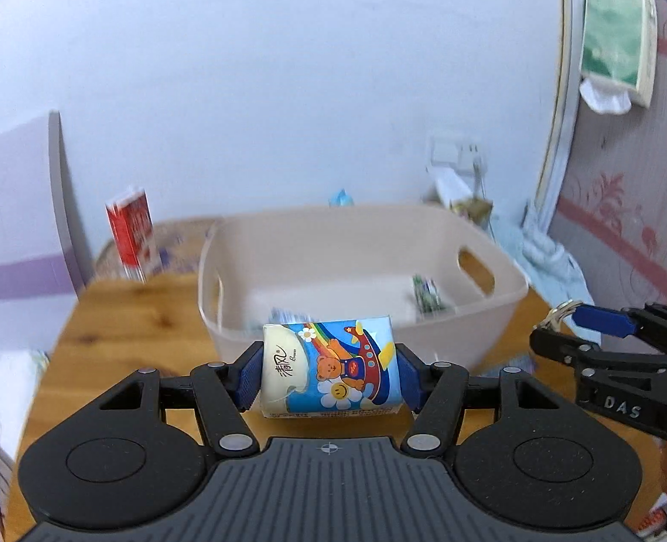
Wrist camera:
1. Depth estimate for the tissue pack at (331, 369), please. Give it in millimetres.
131 mm
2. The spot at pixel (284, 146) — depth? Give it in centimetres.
58.0 cm
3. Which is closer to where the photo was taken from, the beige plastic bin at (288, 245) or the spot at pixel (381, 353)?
The spot at pixel (381, 353)
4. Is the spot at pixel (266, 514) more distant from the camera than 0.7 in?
Yes
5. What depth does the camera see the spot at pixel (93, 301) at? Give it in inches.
15.0 in
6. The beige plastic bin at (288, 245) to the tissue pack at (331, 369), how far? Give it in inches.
10.4 in
